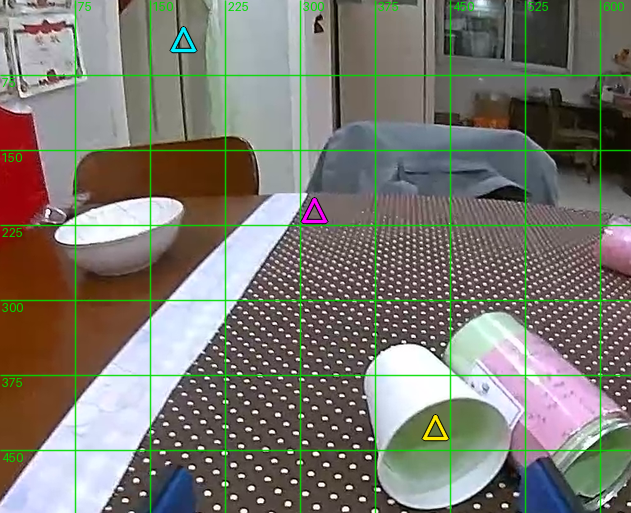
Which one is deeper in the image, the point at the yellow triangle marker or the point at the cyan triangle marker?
The point at the cyan triangle marker
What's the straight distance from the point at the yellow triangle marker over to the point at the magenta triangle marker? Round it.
53 centimeters
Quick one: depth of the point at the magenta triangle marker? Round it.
75 centimeters
